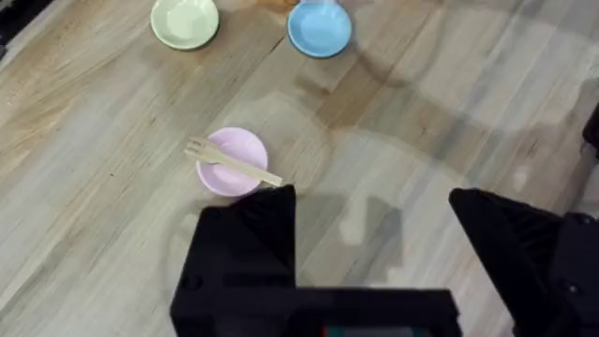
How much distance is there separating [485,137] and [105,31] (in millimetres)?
482

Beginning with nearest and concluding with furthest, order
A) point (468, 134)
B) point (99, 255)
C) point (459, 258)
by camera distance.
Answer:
1. point (99, 255)
2. point (459, 258)
3. point (468, 134)

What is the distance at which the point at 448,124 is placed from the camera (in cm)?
42.5

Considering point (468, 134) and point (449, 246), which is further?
point (468, 134)

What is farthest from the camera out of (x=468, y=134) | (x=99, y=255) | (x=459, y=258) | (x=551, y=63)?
(x=551, y=63)

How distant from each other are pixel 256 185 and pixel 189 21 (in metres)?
0.22

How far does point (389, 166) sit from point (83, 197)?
1.145ft

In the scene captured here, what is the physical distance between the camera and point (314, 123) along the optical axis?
1.346 ft

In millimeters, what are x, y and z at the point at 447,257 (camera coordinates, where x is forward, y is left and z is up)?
(397, -176, -100)

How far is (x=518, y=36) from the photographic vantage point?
0.46 meters

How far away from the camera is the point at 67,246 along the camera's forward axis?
1.194 feet

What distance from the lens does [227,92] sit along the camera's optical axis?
40.8 cm

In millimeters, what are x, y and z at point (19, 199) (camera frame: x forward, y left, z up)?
(368, 300, -30)

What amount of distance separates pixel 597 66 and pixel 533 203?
0.712 ft

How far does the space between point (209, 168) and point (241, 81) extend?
0.11 metres

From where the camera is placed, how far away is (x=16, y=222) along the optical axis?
364 mm

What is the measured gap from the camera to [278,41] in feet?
1.40

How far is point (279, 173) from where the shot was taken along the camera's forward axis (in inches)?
15.61

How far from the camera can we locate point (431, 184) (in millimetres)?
410

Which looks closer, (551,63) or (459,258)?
(459,258)

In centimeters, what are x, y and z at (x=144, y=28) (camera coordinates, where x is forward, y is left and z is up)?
(41.2, 18.4, 17.3)

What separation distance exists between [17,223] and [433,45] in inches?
20.86

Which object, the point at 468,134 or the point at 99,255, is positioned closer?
the point at 99,255
